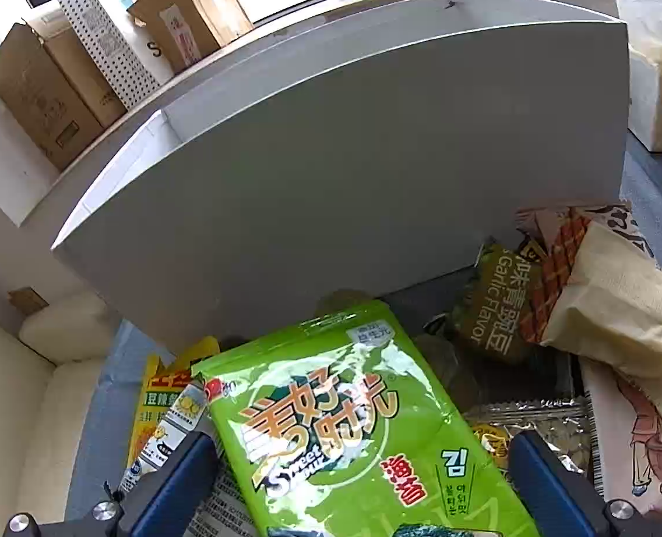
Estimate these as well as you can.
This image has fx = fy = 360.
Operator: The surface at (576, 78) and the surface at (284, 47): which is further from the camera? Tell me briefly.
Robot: Probably the surface at (284, 47).
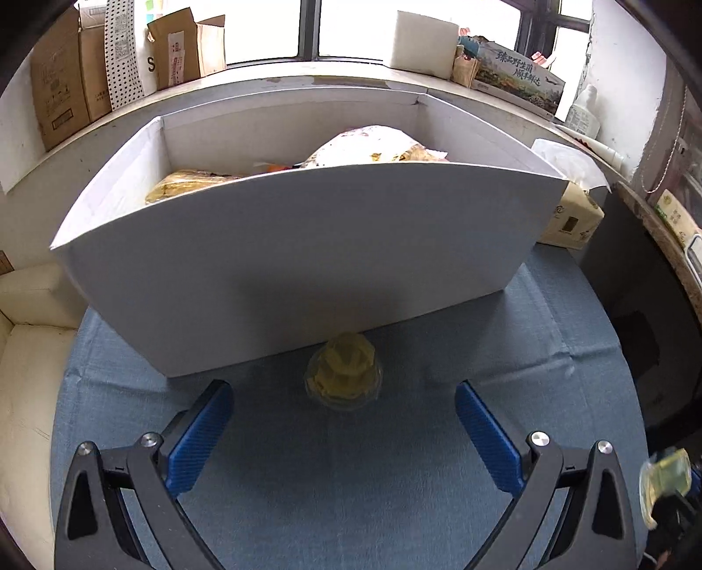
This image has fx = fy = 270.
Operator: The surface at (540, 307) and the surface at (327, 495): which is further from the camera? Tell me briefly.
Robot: Probably the surface at (540, 307).
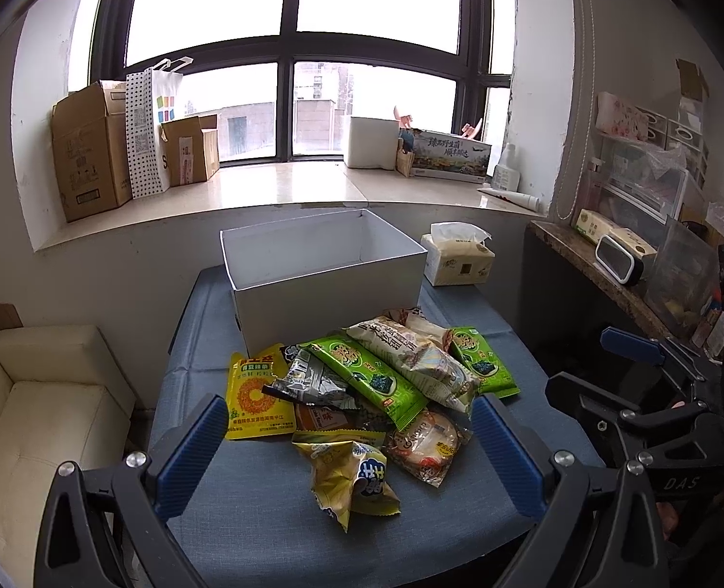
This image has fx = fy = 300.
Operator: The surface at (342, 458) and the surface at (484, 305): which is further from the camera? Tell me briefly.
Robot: Probably the surface at (484, 305).
